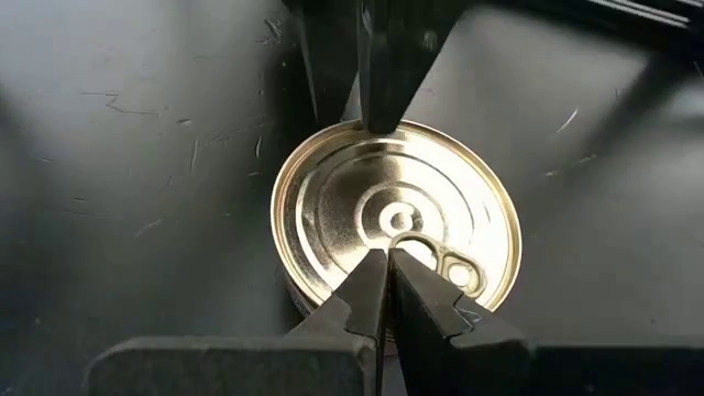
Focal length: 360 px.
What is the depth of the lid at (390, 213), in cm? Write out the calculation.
Real size ≈ 8.4 cm
Edges: (272, 211), (516, 217)
Apparent size = sqrt((516 - 272)^2 + (217 - 211)^2) = 244 px
Depth = focal length * real size / apparent size = 360 * 8.4 / 244 = 12.4 cm
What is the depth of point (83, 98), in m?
0.17
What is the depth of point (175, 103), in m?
0.17
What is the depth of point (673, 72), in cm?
25.6
